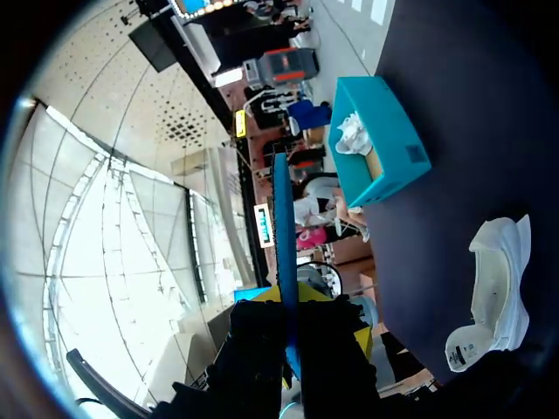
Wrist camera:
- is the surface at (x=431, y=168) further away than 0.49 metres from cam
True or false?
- false
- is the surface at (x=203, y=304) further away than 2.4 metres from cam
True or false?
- true
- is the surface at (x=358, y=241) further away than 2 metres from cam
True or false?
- true
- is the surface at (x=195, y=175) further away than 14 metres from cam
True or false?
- false
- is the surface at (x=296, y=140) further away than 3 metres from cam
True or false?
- true
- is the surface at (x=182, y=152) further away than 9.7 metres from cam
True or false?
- false
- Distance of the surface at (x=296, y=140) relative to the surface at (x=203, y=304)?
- ~6.45 metres
